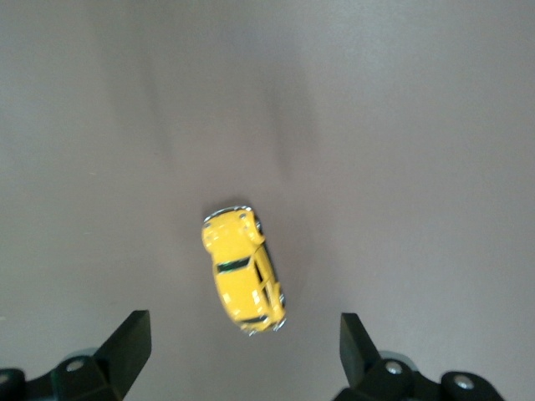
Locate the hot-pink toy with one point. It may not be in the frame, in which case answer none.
none
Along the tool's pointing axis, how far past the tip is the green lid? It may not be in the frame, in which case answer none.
none
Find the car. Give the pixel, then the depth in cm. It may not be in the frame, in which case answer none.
(242,270), 24.9 centimetres
